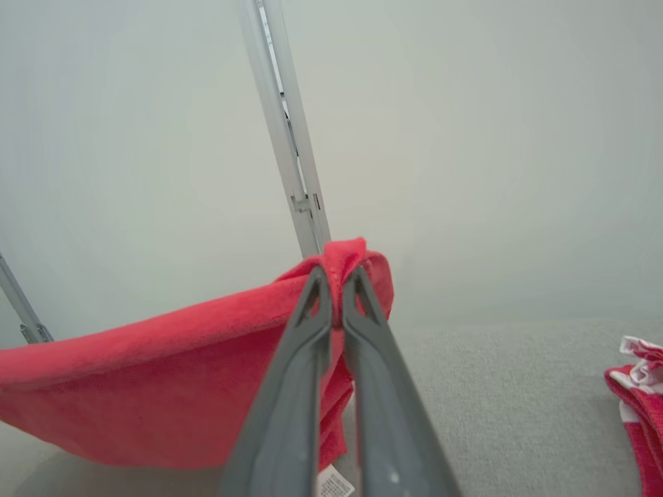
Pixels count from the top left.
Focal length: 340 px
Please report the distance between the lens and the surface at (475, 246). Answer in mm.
The depth is 656 millimetres.
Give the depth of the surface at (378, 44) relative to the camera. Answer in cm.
The depth is 56.6 centimetres.
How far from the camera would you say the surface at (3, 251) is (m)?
Roughly 0.993 metres.
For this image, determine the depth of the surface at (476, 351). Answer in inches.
14.8 inches, roughly.
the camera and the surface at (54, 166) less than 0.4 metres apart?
nope
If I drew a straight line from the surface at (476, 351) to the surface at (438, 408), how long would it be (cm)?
Roughly 9.5 centimetres in a straight line.
